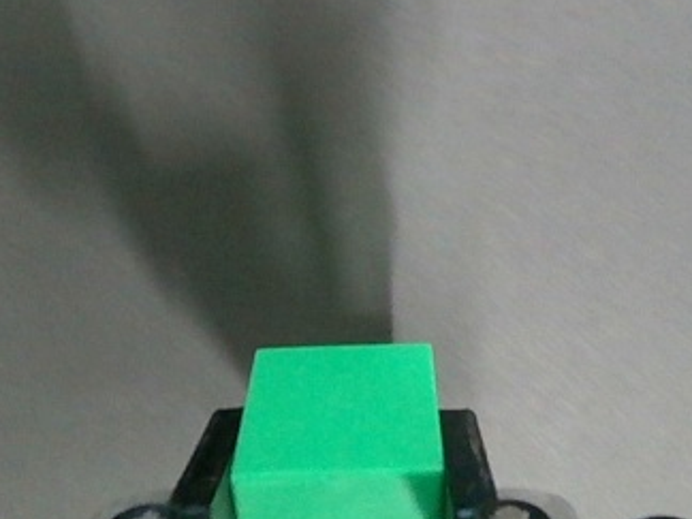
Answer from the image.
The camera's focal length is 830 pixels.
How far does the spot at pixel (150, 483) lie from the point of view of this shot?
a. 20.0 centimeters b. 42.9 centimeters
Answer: a
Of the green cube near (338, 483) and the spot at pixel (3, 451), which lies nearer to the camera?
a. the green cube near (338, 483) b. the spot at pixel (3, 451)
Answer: a
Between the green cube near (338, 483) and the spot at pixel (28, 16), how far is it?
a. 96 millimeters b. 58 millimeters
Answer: a
